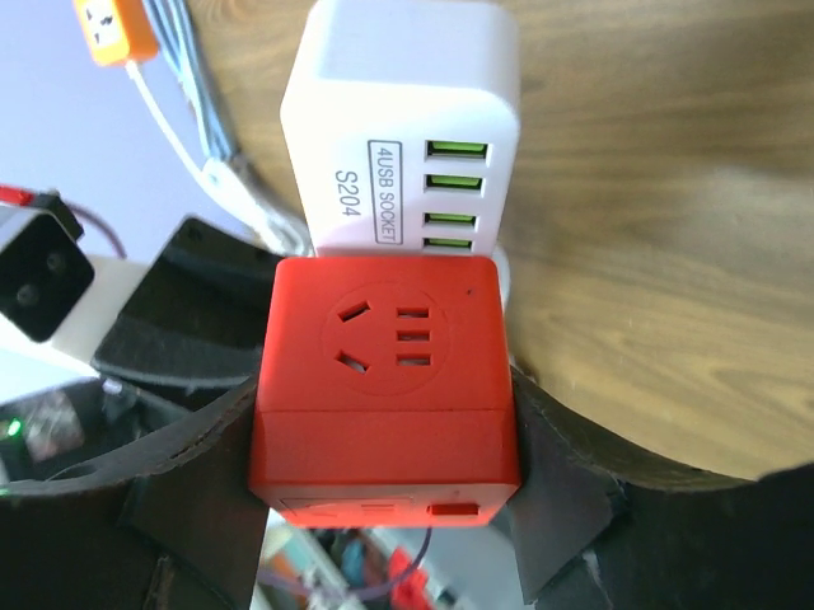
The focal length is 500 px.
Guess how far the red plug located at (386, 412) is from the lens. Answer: 4.2 inches
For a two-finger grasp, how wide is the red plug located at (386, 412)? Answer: 2.2 inches
